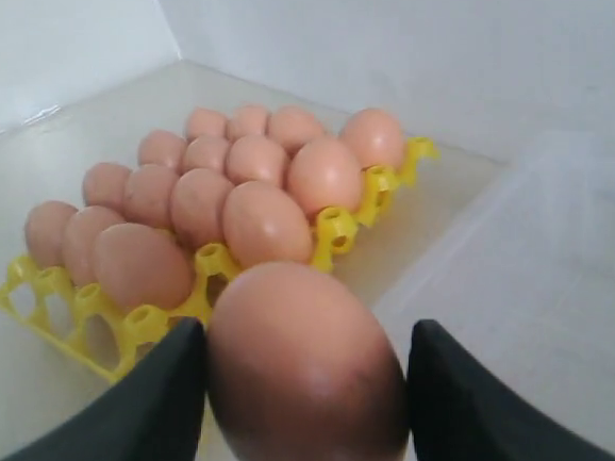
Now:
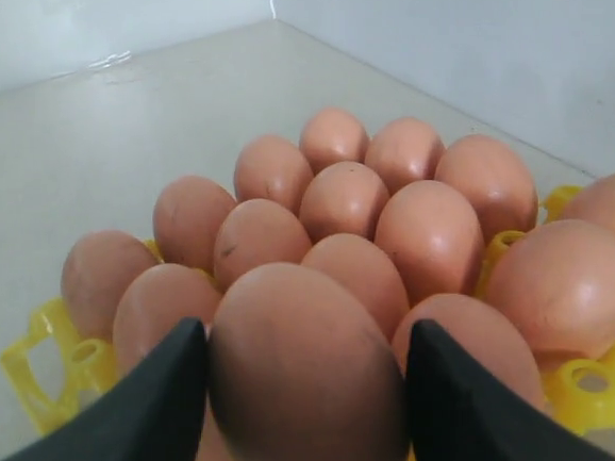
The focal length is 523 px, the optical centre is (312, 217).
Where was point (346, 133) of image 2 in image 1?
[214, 122]
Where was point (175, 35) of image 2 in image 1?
[97, 85]
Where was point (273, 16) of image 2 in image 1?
[179, 58]
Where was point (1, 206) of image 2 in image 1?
out of view
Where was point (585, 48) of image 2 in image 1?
[371, 44]
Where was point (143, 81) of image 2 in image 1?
[73, 125]
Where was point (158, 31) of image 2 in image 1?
[81, 83]
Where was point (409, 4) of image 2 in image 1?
[271, 32]
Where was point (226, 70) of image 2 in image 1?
[143, 106]
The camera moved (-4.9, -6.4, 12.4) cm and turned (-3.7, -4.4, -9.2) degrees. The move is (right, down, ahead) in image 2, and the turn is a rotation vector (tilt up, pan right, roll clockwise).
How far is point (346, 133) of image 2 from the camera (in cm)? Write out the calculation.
Same point in image 1: (214, 122)
Lens distortion: small
With the camera's turn undone = (214, 122) rotated by (3.7, 4.4, 9.2) degrees = (273, 77)
Disparity in x = 273 - 346 = -73 px
Pixels from centre = 273 - 312 = -39 px
Depth = (focal length * move right - pixels from centre * move ahead) / disparity = (523 * (-4.9) - (-39) * 12.4) / (-73) = (-2562.7 - (-483.6)) / (-73) = -2079.1 / (-73) = 28.5 cm
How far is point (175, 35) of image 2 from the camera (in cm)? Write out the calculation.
Same point in image 1: (97, 85)
Lens distortion: small
With the camera's turn undone = (97, 85) rotated by (3.7, 4.4, 9.2) degrees = (165, 23)
Disparity in y = 23 - 35 = -12 px
Pixels from centre = 23 - 217 = -194 px
Depth = (focal length * move down - pixels from centre * move ahead) / disparity = (523 * (-6.4) - (-194) * 12.4) / (-12) = (-3347.2 - (-2405.6)) / (-12) = -941.6 / (-12) = 78.5 cm
